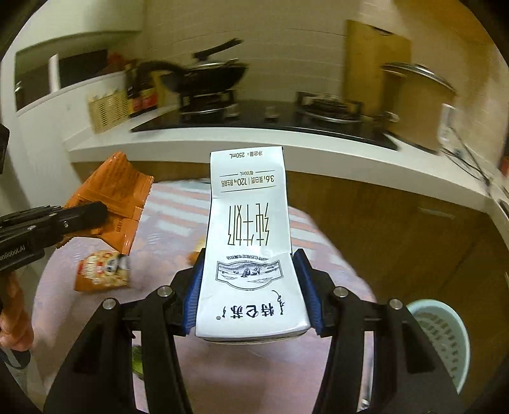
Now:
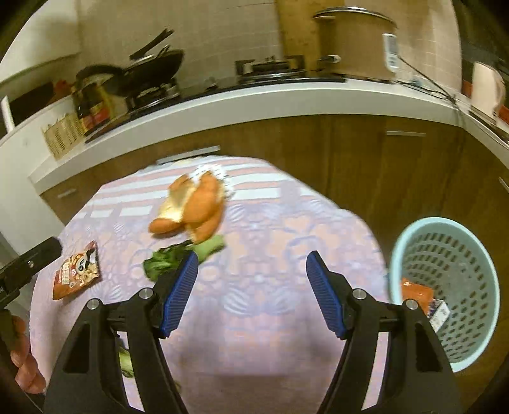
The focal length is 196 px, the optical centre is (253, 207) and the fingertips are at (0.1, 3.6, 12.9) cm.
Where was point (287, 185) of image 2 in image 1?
[320, 249]
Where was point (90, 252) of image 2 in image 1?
[122, 256]
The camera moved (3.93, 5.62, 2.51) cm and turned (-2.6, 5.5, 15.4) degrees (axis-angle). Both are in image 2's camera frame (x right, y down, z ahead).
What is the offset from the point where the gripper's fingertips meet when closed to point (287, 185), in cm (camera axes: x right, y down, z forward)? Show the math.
In image 1: (320, 249)
Lens distortion: small
With the camera's turn undone = (320, 249) rotated by (2.6, -5.5, -15.4) degrees = (307, 223)
Disparity in y = 223 - 185 = 38 px
Pixels from centre = 223 - 207 = 16 px
Depth = (focal length * move down - pixels from centre * move ahead) / disparity = (196 * 5.62 - 16 * 2.51) / 38 = (1101.52 - 40.16) / 38 = 1061.36 / 38 = 27.9 cm
Right of the camera = (x - centre x) * depth / focal length = (287 - 253) * 27.9 / 196 = 4.8 cm
Down from the camera = (y - centre y) * depth / focal length = (185 - 207) * 27.9 / 196 = -3.1 cm
From the fingertips = (right, down, depth) - fingertips = (4.8, -3.1, 27.9) - (0.1, 3.6, 12.9) = (4.7, -6.7, 15.0) cm
Would the fingertips close on that exact spot? no
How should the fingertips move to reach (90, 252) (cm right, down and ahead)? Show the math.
In image 1: (122, 256)
Lens distortion: too large to triangulate
Depth ≈ 21.7 cm
Right of the camera ≈ -25.1 cm
Down from the camera ≈ 6.9 cm
From the fingertips = (right, down, depth) - fingertips = (-25.1, 6.9, 21.7) - (0.1, 3.6, 12.9) = (-25.2, 3.3, 8.8) cm
Would the fingertips close on that exact spot? no
